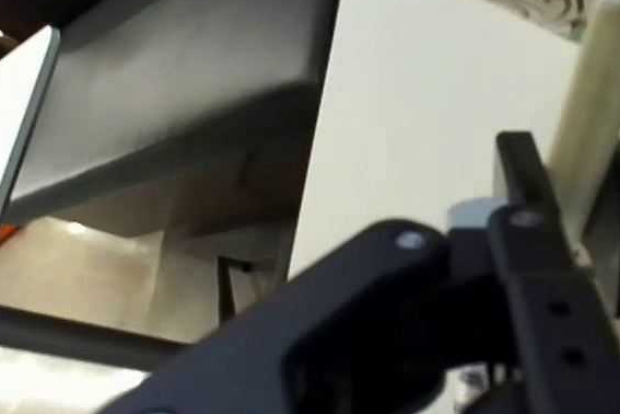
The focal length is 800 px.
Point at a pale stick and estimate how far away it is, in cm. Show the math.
Location: (606, 89)
Edges: (561, 112), (619, 135)
Apparent span = sqrt((619 - 561)**2 + (135 - 112)**2) = 62 px
Physical span ~ 1.1 cm
Depth = focal length * physical span / apparent span = 800 * 1.1 / 62 = 14.2 cm
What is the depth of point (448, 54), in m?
0.448
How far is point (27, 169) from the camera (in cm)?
188.0
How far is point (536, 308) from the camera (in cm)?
9.7
